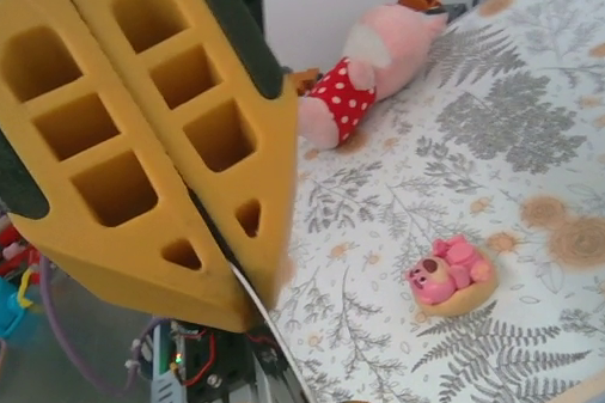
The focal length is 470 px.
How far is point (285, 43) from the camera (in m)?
0.637
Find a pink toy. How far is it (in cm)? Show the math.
Position in the image: (389, 43)
Opposite edges: (306, 137), (419, 11)
Size in the image = √((419 - 306)² + (137 - 11)²) = 169 px
Real size ≈ 18.0 cm
Depth = focal length × real size / size in the image = 470 × 18.0 / 169 = 50.1 cm
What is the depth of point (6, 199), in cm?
7.3
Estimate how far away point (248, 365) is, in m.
0.414
